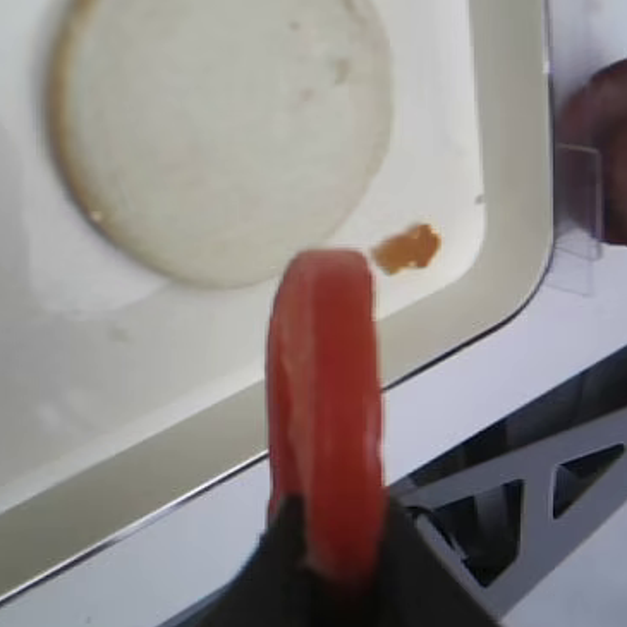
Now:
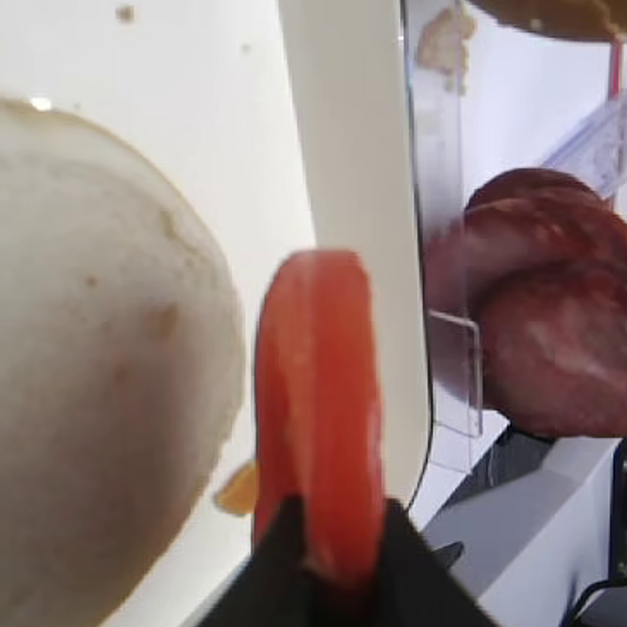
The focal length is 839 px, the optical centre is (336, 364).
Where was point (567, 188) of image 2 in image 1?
out of view
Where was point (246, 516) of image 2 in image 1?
[396, 274]
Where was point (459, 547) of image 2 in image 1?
[621, 445]
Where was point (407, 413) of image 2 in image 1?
[536, 222]
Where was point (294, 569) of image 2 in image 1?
on the gripper
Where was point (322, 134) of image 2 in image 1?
out of view
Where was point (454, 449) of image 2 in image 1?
[574, 272]
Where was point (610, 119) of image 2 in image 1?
out of view
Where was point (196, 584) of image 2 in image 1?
hidden
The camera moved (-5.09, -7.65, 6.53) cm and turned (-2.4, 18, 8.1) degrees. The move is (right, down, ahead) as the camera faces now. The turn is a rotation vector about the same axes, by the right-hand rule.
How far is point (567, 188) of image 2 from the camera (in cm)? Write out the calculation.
Same point in image 1: out of view, so can't triangulate
Estimated depth ~ 22.5 cm
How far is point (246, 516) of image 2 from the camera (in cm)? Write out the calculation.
Same point in image 1: (396, 274)
Lens distortion: small
Corrected for the turn = (396, 274) rotated by (2.4, -18, -8.1) degrees = (112, 246)
Disparity in y = 246 - 516 = -270 px
Pixels from centre = 246 - 364 = -118 px
Depth = (focal length * move down - pixels from centre * move ahead) / disparity = (839 * (-7.65) - (-118) * 6.53) / (-270) = (-6418.35 - (-770.54)) / (-270) = -5647.81 / (-270) = 20.9 cm
